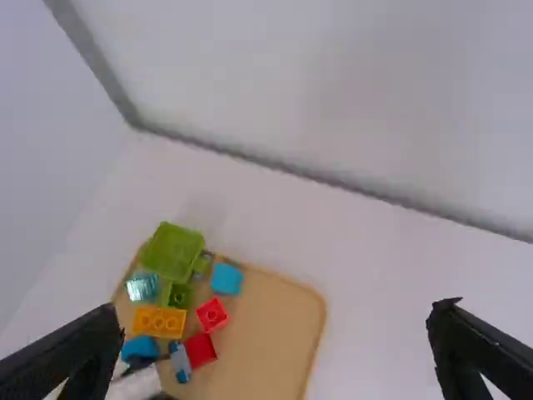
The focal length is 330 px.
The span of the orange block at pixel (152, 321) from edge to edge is 3 cm.
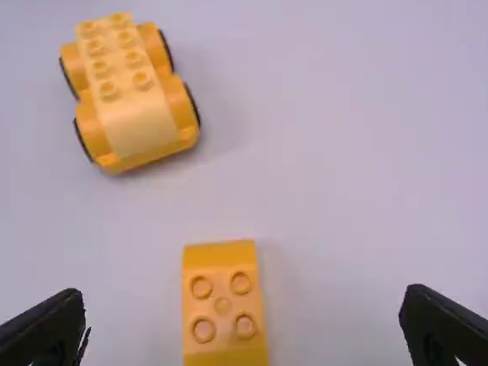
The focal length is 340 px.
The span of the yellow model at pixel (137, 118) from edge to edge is 5 cm.
